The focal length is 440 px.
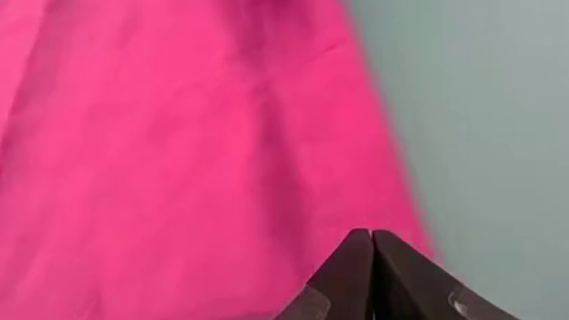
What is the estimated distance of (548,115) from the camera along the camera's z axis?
0.590ft

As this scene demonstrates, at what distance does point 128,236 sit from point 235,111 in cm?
7.7

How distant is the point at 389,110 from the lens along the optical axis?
0.203 metres

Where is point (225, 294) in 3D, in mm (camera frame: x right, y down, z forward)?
(-23, 53, 172)

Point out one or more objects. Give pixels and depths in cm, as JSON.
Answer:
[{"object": "towel", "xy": [122, 157], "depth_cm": 22.7}]

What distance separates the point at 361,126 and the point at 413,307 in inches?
5.62

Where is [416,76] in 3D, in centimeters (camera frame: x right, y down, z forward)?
(6.5, -4.1, 21.2)

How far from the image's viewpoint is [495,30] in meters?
0.217

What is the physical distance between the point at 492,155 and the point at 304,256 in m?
0.089

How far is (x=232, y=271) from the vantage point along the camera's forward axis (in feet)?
0.582

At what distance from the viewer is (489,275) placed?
0.486 feet

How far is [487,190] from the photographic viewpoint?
0.167 metres

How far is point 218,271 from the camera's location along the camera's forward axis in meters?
0.179

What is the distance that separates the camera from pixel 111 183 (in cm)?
22.0

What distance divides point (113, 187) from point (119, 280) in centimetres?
4.9

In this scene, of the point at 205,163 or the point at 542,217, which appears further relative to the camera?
the point at 205,163

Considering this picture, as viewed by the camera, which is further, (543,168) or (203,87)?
(203,87)
